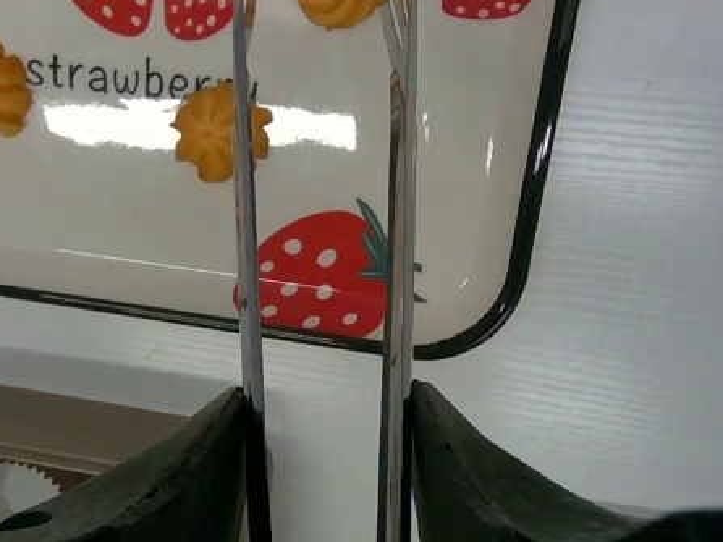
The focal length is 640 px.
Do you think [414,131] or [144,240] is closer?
[414,131]

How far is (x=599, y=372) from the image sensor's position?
0.29 m

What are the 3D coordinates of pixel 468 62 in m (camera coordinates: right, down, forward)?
(0.043, -0.085, 0.267)

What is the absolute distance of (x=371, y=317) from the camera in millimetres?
291

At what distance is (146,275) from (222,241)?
0.04m

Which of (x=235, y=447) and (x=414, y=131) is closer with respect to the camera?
(x=235, y=447)

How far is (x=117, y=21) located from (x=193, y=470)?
0.25m

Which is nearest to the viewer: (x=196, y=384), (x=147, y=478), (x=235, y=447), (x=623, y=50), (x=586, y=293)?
(x=147, y=478)

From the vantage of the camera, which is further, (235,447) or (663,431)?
(663,431)

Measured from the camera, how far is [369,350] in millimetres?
286

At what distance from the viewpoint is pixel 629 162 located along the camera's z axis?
269mm

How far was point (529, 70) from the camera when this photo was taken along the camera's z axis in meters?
0.26

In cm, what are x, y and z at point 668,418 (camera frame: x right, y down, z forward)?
(14.1, 6.8, 29.1)

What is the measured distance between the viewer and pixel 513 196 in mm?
275

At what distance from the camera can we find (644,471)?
0.975ft

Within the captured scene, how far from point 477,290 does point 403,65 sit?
0.330 feet

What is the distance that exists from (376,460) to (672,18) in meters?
0.23

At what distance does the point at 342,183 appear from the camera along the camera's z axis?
0.28 metres

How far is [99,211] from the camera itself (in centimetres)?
30.0

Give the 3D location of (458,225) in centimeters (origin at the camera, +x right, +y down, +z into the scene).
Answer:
(4.2, -1.9, 28.1)

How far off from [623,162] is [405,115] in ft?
0.30

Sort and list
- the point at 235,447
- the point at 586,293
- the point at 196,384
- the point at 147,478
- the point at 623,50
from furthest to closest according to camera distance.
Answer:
the point at 196,384 → the point at 586,293 → the point at 623,50 → the point at 235,447 → the point at 147,478

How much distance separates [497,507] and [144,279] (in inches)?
10.25
